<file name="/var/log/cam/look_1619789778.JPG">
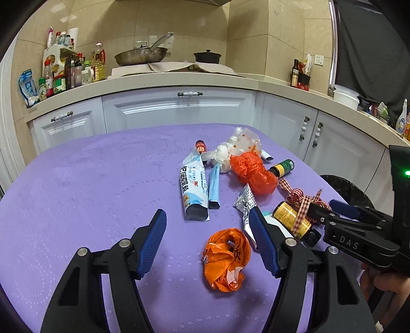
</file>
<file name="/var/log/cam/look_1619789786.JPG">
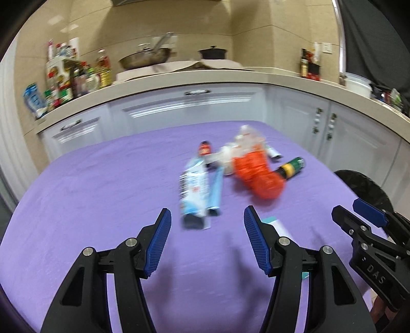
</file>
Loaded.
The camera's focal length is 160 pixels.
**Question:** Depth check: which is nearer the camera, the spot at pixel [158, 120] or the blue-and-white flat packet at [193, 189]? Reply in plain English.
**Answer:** Of the two, the spot at pixel [158, 120] and the blue-and-white flat packet at [193, 189], the one nearest the camera is the blue-and-white flat packet at [193, 189].

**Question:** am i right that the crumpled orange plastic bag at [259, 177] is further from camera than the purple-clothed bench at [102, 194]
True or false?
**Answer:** False.

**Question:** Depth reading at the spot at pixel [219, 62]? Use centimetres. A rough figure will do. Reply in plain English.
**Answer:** From where the picture was taken, the spot at pixel [219, 62] is about 72 centimetres away.

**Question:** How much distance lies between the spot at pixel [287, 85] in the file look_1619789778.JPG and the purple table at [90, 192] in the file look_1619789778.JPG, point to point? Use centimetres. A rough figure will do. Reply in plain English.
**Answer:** From the spot at pixel [287, 85] in the file look_1619789778.JPG to the purple table at [90, 192] in the file look_1619789778.JPG it is 122 centimetres.

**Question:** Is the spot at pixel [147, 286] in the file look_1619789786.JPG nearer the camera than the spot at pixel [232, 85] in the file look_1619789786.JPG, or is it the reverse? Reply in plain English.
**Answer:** Looking at the spot at pixel [147, 286] in the file look_1619789786.JPG and the spot at pixel [232, 85] in the file look_1619789786.JPG, the camera sits closer to the spot at pixel [147, 286] in the file look_1619789786.JPG.

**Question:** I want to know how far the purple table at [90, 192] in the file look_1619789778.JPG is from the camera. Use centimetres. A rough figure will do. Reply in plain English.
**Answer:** Looking through the camera, the purple table at [90, 192] in the file look_1619789778.JPG is about 19 centimetres away.

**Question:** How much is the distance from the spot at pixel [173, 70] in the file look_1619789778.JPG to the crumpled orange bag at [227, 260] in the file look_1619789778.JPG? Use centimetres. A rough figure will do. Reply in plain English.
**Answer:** The straight-line distance between the spot at pixel [173, 70] in the file look_1619789778.JPG and the crumpled orange bag at [227, 260] in the file look_1619789778.JPG is 73 centimetres.

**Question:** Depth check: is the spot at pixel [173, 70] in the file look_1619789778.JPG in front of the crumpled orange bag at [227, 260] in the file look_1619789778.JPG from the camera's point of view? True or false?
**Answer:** False.

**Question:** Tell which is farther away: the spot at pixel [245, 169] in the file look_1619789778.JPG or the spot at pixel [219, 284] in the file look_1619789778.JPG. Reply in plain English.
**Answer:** Comparing the spot at pixel [219, 284] in the file look_1619789778.JPG and the spot at pixel [245, 169] in the file look_1619789778.JPG, the more distant object is the spot at pixel [245, 169] in the file look_1619789778.JPG.

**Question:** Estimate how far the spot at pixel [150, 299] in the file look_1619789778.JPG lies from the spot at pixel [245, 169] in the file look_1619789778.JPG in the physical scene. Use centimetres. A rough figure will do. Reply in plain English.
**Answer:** The 3D distance between the spot at pixel [245, 169] in the file look_1619789778.JPG and the spot at pixel [150, 299] in the file look_1619789778.JPG comes to 19 centimetres.

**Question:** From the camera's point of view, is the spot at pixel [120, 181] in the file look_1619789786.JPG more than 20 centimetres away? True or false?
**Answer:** True.

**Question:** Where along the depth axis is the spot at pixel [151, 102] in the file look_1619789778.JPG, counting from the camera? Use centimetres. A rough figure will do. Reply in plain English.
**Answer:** Measured from the camera, the spot at pixel [151, 102] in the file look_1619789778.JPG is 59 centimetres away.

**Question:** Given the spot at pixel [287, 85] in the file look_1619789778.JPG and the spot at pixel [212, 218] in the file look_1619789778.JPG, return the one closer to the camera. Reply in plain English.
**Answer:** Of the spot at pixel [212, 218] in the file look_1619789778.JPG and the spot at pixel [287, 85] in the file look_1619789778.JPG, the one nearer the lens is the spot at pixel [212, 218] in the file look_1619789778.JPG.

